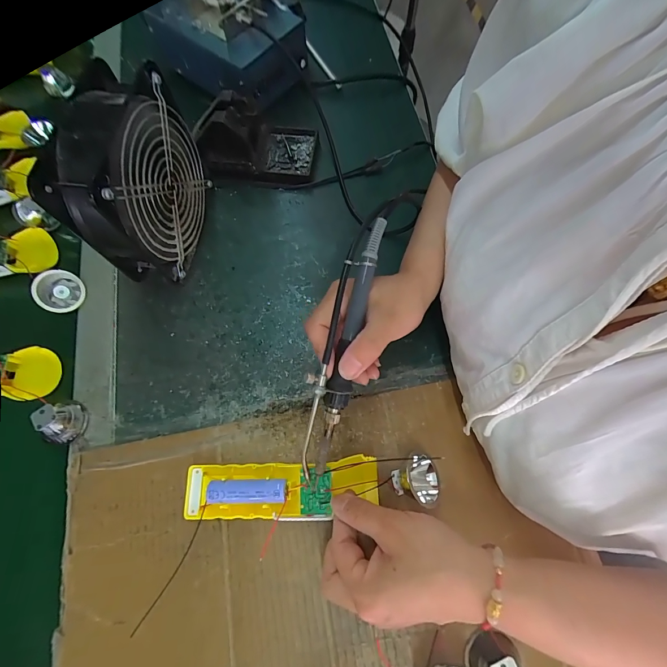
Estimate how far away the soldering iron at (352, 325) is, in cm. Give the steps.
Edges: (376, 216), (317, 478)
Real span parallel to the image plane ~ 20.3 cm
Span in the image = sqrt((376 - 317)**2 + (478 - 216)**2) = 269 px
Focal length ~ 340 px
Depth = focal length * real span / span in the image = 340 * 20.3 / 269 = 25.7 cm
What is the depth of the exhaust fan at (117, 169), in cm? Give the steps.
Edges: (141, 66), (140, 280)
Real span parallel to the image plane ~ 19.6 cm
Span in the image = sqrt((141 - 140)**2 + (280 - 66)**2) = 214 px
Depth = focal length * real span / span in the image = 340 * 19.6 / 214 = 31.1 cm
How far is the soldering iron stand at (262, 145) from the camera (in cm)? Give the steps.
Edges: (193, 137), (317, 137)
Real span parallel to the image plane ~ 14.6 cm
Span in the image = 317 - 193 = 124 px
Depth = focal length * real span / span in the image = 340 * 14.6 / 124 = 40.0 cm
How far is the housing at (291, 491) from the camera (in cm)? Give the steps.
Edges: (184, 497), (376, 485)
Real span parallel to the image plane ~ 15.5 cm
Span in the image = sqrt((376 - 184)**2 + (497 - 485)**2) = 192 px
Depth = focal length * real span / span in the image = 340 * 15.5 / 192 = 27.4 cm
